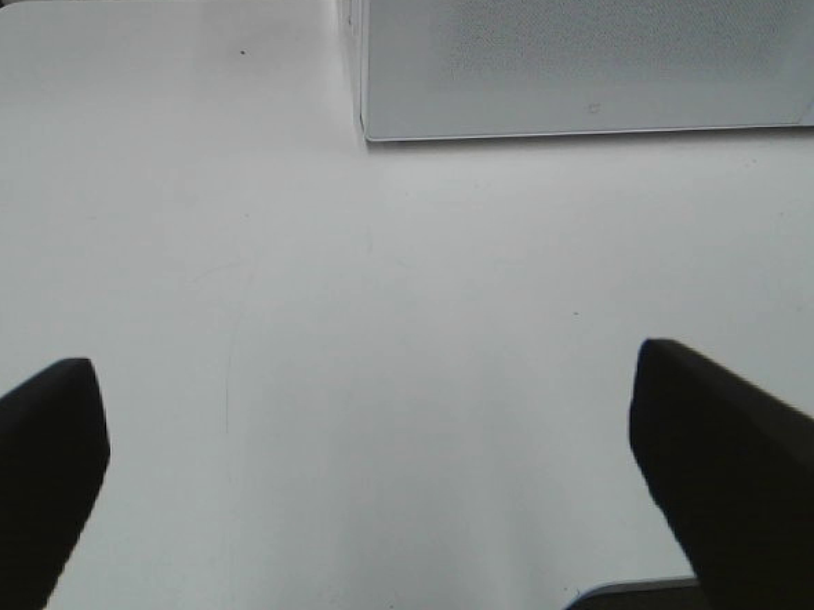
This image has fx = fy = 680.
For the TCP to aim directly at the microwave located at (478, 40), the required in-plane correction is 0.082 m to the right and 0.039 m up.
Moving straight along its axis, the tool tip reaches the level of the microwave after 0.398 m.
